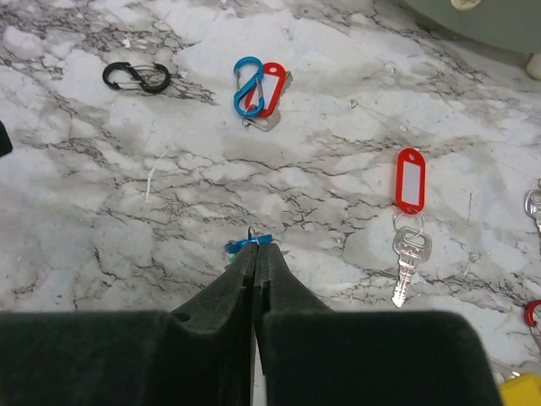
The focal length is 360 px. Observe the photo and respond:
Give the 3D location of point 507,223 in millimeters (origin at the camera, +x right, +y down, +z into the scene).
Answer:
(163, 14, 238)

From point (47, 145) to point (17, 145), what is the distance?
22mm

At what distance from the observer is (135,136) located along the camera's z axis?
10.23 inches

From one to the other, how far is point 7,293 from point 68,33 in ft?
0.665

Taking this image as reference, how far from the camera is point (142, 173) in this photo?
25.2 centimetres

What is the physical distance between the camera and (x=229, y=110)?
0.867 feet

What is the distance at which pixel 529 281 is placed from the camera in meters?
0.228

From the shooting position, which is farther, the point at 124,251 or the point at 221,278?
the point at 124,251

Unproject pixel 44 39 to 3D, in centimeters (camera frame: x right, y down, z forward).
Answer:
(-18.1, -13.1, 28.4)

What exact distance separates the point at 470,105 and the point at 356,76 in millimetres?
88

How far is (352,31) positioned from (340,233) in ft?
0.541

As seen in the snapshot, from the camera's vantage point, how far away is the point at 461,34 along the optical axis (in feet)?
0.848

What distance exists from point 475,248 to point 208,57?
0.240m

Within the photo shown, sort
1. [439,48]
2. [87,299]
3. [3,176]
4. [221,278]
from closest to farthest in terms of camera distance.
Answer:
[221,278] < [87,299] < [3,176] < [439,48]

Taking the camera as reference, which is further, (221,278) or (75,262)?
(75,262)

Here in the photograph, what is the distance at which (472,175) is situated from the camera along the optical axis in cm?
24.8

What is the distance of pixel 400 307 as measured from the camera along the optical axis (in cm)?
22.5

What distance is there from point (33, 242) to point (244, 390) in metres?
0.230

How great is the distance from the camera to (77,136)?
261 mm

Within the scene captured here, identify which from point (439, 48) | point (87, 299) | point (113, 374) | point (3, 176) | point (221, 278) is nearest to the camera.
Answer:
point (113, 374)

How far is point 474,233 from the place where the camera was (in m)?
0.237

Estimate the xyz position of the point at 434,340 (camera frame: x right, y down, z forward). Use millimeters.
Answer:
(15, 13, 32)
